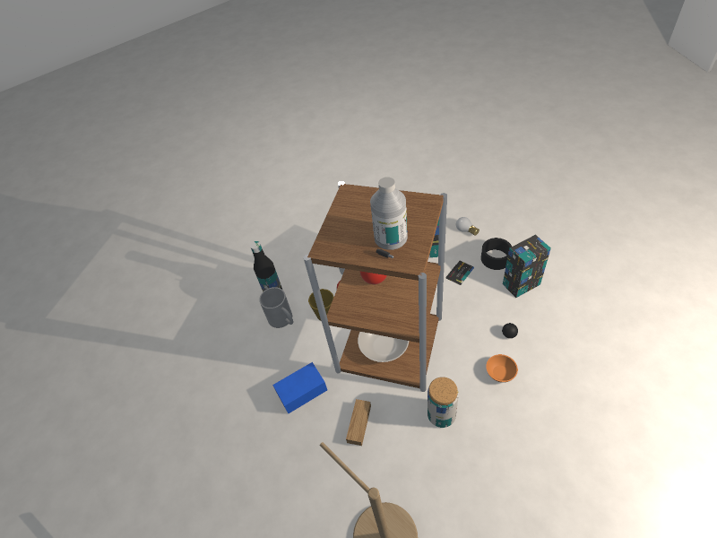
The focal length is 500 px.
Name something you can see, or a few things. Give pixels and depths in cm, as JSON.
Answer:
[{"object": "bottle", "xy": [264, 268], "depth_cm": 144.5}, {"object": "box", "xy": [525, 265], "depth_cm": 136.5}, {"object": "bowl", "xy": [502, 368], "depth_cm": 133.0}]

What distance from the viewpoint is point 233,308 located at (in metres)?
1.558

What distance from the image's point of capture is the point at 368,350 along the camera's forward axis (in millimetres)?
1382

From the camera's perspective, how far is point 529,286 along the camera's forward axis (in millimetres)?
1464

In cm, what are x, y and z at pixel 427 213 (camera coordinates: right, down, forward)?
(14.6, -11.7, 105.7)

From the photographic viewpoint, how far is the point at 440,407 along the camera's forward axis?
1154 millimetres

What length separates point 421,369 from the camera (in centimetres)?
122.3

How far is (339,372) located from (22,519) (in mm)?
843

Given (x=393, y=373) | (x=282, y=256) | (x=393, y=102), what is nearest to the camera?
(x=393, y=373)

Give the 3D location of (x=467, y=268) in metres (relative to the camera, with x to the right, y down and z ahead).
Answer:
(0.342, -0.001, 1.562)

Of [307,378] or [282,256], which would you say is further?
[282,256]

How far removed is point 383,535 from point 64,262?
143.7 cm

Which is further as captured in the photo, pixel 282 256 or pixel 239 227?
pixel 239 227

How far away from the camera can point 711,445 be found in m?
1.157

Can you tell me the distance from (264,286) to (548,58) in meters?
1.742

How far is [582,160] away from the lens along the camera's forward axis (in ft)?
6.008

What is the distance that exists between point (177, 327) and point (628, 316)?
132.3 cm

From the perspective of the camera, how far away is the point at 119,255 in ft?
5.767
